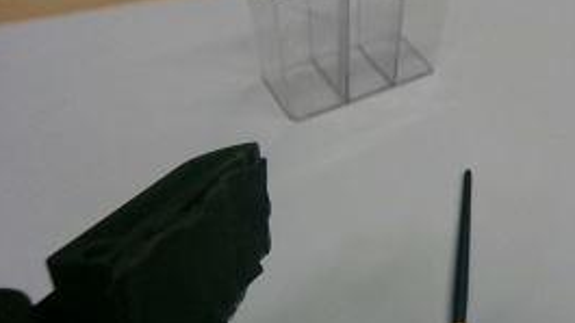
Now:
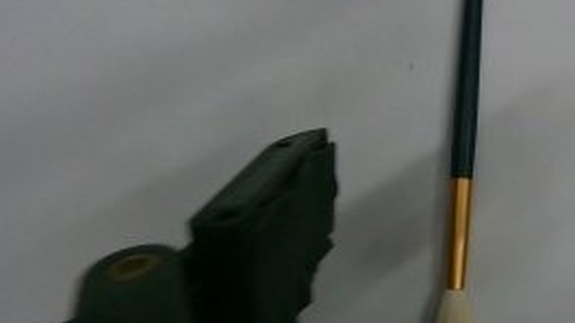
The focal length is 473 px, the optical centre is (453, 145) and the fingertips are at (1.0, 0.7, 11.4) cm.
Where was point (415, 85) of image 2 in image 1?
[430, 275]
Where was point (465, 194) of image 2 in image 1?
out of view
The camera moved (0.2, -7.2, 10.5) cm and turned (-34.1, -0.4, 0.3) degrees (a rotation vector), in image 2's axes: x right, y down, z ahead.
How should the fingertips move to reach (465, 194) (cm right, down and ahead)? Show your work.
In image 1: out of view, so can't triangulate
Depth by eye ≈ 15.5 cm
Right of the camera = (x − centre x) × depth / focal length = (465 − 453) × 15.5 / 473 = 0.4 cm
Down from the camera = (y − centre y) × depth / focal length = (194 − 145) × 15.5 / 473 = 1.6 cm
From the fingertips = (right, down, depth) − fingertips = (0.4, 1.6, 15.5) − (1.0, 0.7, 11.4) = (-0.6, 0.9, 4.1) cm
Between the fingers? no
